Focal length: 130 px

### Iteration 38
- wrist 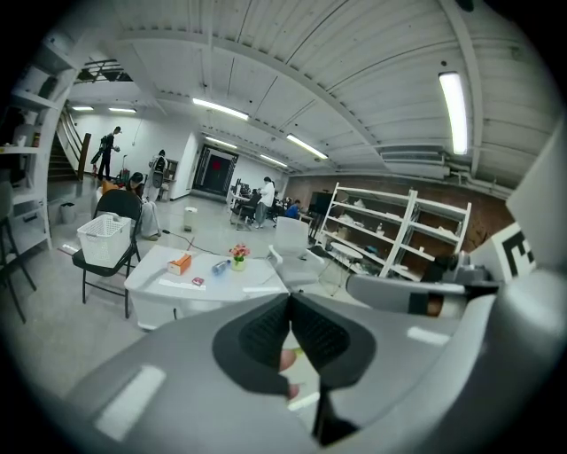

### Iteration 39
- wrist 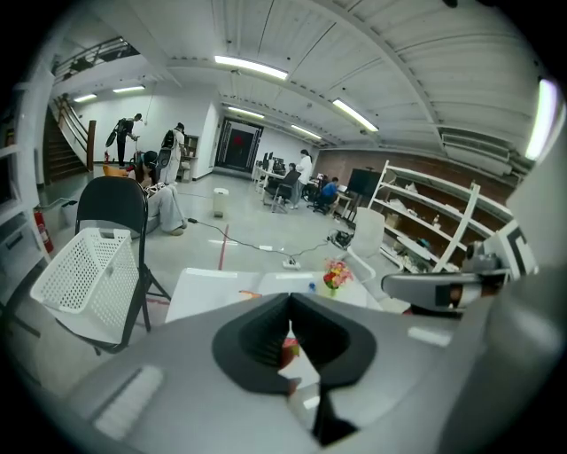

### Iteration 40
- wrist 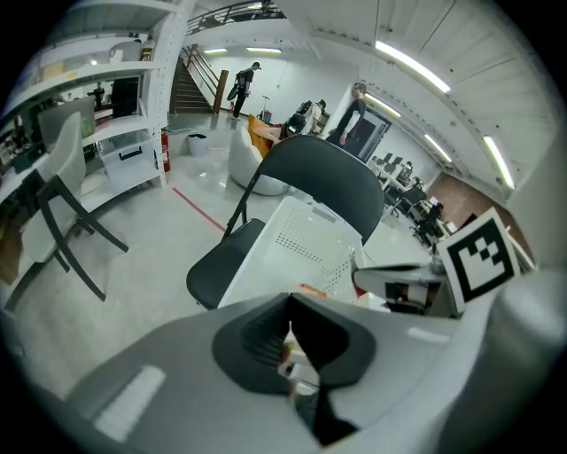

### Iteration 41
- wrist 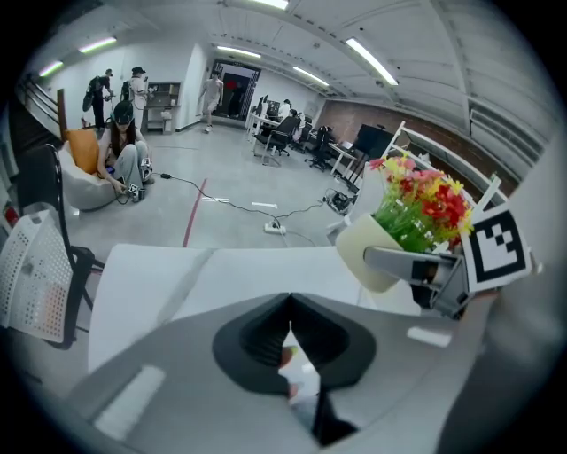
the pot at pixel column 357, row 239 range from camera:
0.18 metres.
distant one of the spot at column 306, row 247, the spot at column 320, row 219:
The spot at column 320, row 219.
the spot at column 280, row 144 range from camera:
2.14 metres.
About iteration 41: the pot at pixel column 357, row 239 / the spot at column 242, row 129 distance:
6.10 metres.
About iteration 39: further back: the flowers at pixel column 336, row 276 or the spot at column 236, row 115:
The spot at column 236, row 115.
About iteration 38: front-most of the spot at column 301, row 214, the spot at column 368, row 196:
The spot at column 368, row 196.
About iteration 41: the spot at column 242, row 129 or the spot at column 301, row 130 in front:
The spot at column 301, row 130.
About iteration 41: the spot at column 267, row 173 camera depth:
2.08 metres.
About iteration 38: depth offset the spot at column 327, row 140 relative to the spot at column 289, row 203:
-1.88 metres.
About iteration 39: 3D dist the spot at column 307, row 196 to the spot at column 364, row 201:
2.37 metres.
